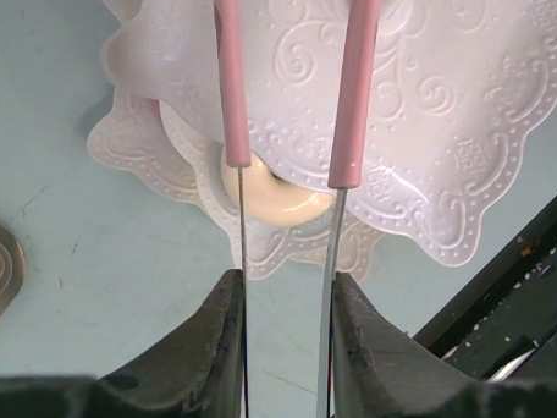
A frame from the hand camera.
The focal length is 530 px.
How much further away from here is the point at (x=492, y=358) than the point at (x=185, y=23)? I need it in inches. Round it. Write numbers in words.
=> twelve inches
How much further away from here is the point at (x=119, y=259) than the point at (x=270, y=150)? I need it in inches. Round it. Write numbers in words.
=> ten inches
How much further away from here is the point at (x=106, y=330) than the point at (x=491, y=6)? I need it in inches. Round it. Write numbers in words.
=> ten inches
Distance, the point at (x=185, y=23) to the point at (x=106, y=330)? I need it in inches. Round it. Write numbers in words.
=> thirteen inches
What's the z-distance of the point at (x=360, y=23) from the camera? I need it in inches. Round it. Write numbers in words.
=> five inches
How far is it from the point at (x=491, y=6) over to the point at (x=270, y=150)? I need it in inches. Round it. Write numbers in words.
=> four inches
